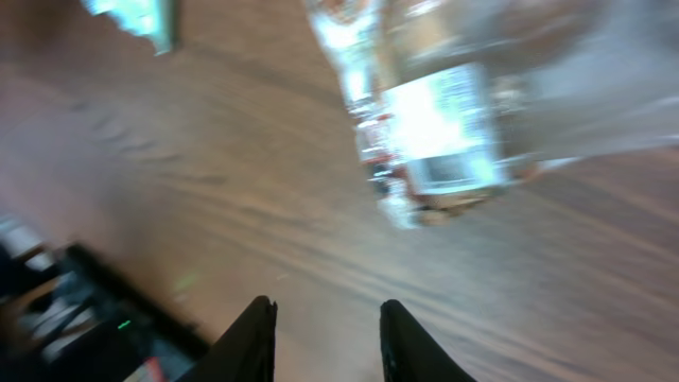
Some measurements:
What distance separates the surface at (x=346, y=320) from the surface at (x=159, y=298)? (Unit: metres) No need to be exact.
0.24 m
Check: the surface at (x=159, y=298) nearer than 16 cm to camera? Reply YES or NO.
NO
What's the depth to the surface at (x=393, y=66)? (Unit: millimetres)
144 mm
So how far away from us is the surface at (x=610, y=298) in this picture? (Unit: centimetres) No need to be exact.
16 cm
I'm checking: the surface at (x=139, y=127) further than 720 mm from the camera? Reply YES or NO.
NO
